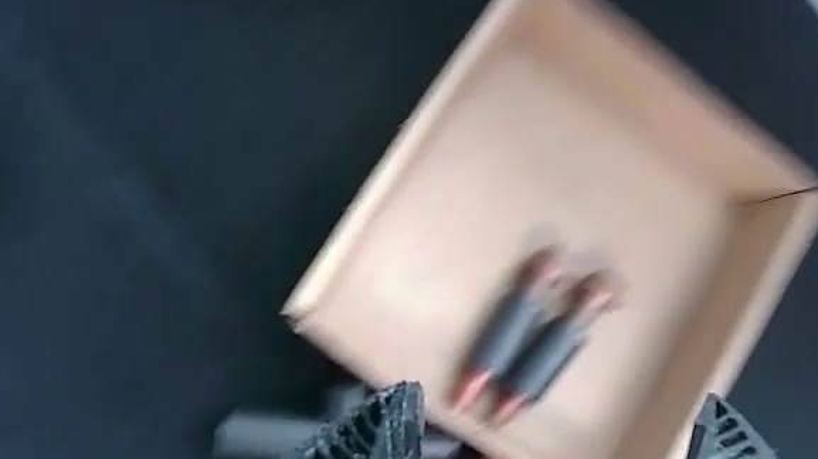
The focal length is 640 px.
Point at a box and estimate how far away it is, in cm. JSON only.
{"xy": [559, 126], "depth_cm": 27.9}
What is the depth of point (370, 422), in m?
0.122
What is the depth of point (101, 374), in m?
0.249
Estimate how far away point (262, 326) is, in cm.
26.0
